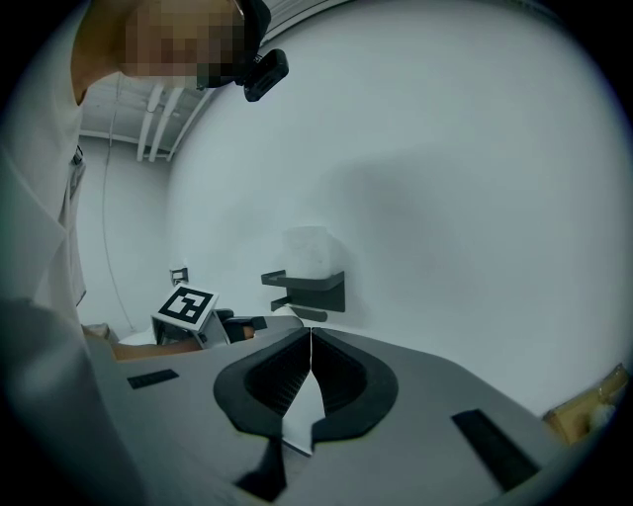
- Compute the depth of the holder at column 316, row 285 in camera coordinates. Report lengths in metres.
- About 0.252 m
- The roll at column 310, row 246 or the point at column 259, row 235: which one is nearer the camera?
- The roll at column 310, row 246
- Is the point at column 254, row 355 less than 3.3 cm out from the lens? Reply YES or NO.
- NO
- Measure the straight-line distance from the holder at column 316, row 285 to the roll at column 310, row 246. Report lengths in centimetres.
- About 7.1 cm
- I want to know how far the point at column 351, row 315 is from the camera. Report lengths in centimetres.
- About 31.6 cm
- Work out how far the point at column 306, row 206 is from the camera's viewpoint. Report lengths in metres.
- About 0.358 m
